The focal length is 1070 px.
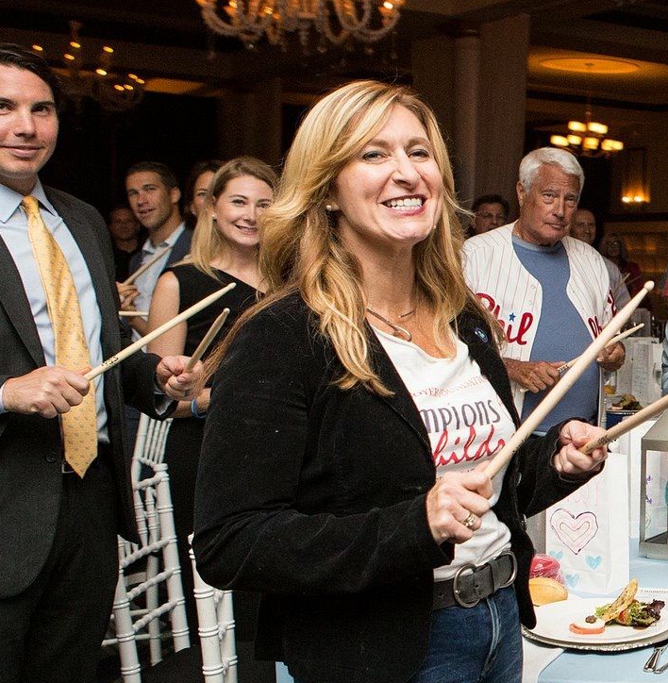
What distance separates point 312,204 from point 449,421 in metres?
0.35

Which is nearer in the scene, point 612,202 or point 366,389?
point 366,389

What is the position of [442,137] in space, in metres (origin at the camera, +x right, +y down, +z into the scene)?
(0.16, -0.29, 1.56)

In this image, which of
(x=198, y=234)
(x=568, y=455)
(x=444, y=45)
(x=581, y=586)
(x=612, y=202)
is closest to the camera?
(x=568, y=455)

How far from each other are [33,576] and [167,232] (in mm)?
3009

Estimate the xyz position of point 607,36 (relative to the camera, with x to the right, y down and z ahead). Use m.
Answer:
(2.73, -3.05, 10.82)

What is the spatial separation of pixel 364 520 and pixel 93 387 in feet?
3.15

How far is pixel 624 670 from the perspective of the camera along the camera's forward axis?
63.3 inches

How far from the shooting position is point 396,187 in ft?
4.67

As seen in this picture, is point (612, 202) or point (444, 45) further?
point (612, 202)

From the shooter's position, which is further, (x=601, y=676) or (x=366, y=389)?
(x=601, y=676)

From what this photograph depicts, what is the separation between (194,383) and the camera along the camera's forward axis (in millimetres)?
2146

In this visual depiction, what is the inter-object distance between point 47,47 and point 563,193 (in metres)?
8.99

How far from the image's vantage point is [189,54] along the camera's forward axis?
12325mm

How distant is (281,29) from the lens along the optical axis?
7.65 m

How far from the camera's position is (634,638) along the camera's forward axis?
167 centimetres

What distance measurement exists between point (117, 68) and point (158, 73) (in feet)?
1.61

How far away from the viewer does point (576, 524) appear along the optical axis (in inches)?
79.6

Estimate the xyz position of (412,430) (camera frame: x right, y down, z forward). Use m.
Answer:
(0.10, 0.11, 1.34)

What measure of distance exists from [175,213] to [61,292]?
277 cm

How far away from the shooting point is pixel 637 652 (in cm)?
167

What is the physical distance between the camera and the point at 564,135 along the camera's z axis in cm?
1739

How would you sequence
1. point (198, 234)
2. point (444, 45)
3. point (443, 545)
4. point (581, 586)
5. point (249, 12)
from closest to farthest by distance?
point (443, 545)
point (581, 586)
point (198, 234)
point (249, 12)
point (444, 45)
